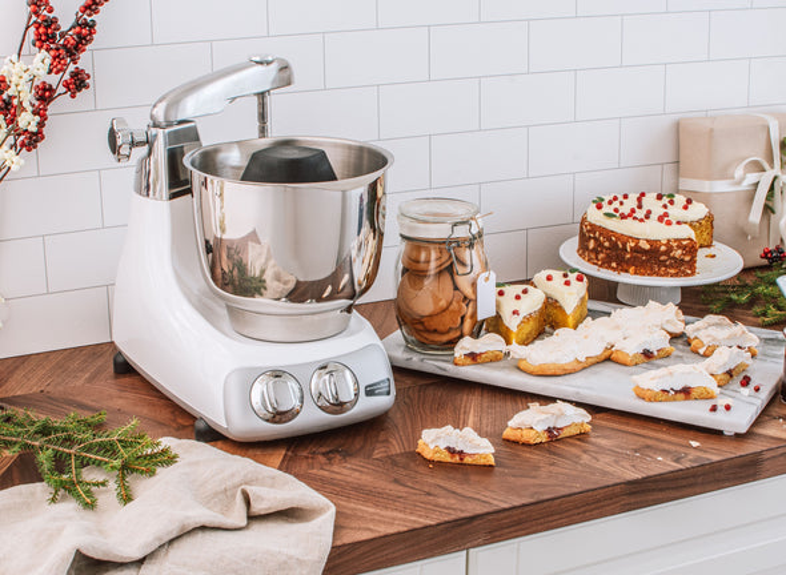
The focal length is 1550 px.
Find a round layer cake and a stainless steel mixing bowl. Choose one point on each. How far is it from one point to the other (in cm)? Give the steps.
Round layer cake: at (645, 233), depth: about 205.4 cm
Stainless steel mixing bowl: at (291, 236), depth: about 164.2 cm
Offset across the image: about 44.2 cm
Depth offset = 205.4 - 164.2 = 41.2 cm
Straight-line distance = sqrt(offset across the image^2 + depth offset^2) = sqrt(44.2^2 + 41.2^2) = 60.4 cm
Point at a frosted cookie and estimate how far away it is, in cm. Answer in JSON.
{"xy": [560, 353], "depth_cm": 181.9}
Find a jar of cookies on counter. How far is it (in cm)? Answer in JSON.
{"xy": [438, 273], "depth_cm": 183.5}
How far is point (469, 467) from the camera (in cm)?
163.7
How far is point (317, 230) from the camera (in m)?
1.648
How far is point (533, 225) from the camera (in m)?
2.224
